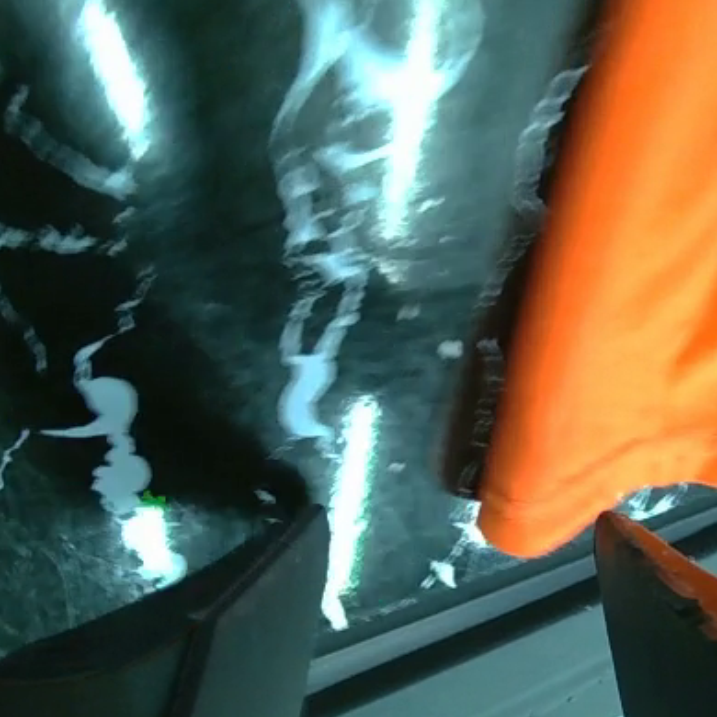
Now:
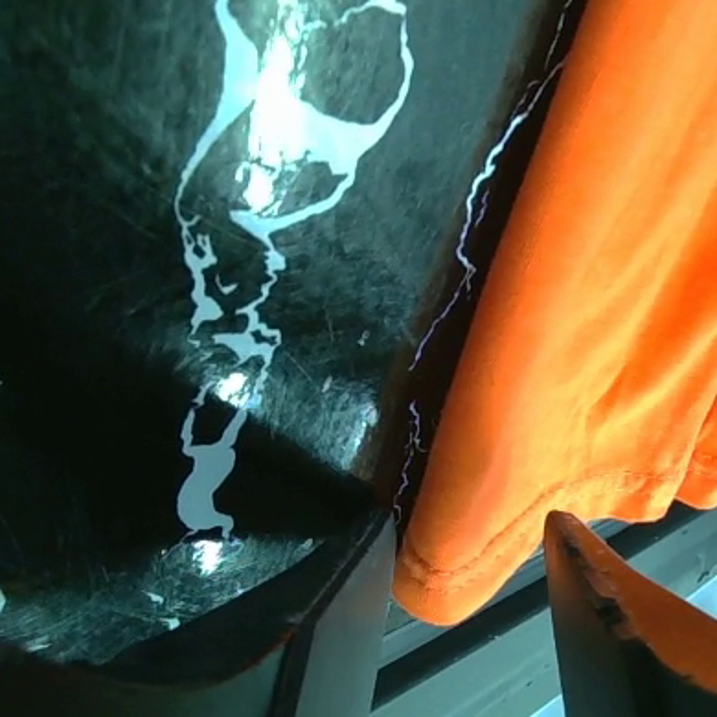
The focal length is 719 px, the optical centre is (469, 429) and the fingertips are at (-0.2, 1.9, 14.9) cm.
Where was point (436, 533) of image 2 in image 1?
[511, 466]
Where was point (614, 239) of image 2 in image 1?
[671, 189]
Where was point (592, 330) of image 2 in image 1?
[659, 277]
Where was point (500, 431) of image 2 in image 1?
[567, 370]
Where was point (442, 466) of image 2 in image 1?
[512, 402]
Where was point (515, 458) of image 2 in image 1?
[586, 403]
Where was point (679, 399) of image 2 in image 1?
out of view
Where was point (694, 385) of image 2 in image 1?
out of view
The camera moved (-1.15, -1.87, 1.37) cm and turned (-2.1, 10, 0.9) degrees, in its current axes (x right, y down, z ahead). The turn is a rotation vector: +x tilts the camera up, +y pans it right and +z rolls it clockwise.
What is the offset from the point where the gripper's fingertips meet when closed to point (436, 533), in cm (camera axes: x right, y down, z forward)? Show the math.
In image 1: (511, 466)
Lens distortion: small
Without the rotation = (511, 466) rotated by (2.1, -10, -0.9) degrees = (385, 440)
Parallax in y = 440 − 533 = -93 px
Pixels from centre = 440 − 429 = 11 px
Depth = (focal length × move down − pixels from centre × move ahead) / parallax = (719 × (-1.87) − 11 × 1.37) / (-93) = (-1344.53 − 15.07) / (-93) = -1359.6 / (-93) = 14.6 cm
Right of the camera = (x − centre x) × depth / focal length = (436 − 469) × 14.6 / 719 = -0.7 cm
Down from the camera = (y − centre y) × depth / focal length = (533 − 429) × 14.6 / 719 = 2.1 cm
From the fingertips = (right, down, depth) − fingertips = (-0.7, 2.1, 14.6) − (-0.2, 1.9, 14.9) = (-0.5, 0.2, -0.3) cm
Would the fingertips close on that exact spot? yes
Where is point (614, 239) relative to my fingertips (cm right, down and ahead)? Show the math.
In image 1: (671, 189)
Lens distortion: small
Without the rotation = (671, 189) rotated by (2.1, -10, -0.9) degrees = (538, 165)
Parallax in x = 538 − 614 = -76 px
Pixels from centre = 538 − 469 = 69 px
Depth = (focal length × move right − pixels from centre × move ahead) / parallax = (719 × (-1.15) − 69 × 1.37) / (-76) = (-826.85 − 94.53) / (-76) = -921.38 / (-76) = 12.1 cm
Right of the camera = (x − centre x) × depth / focal length = (614 − 469) × 12.1 / 719 = 2.4 cm
Down from the camera = (y − centre y) × depth / focal length = (239 − 429) × 12.1 / 719 = -3.2 cm
From the fingertips = (right, down, depth) − fingertips = (2.4, -3.2, 12.1) − (-0.2, 1.9, 14.9) = (2.6, -5.1, -2.8) cm
Would the fingertips close on that exact spot? no
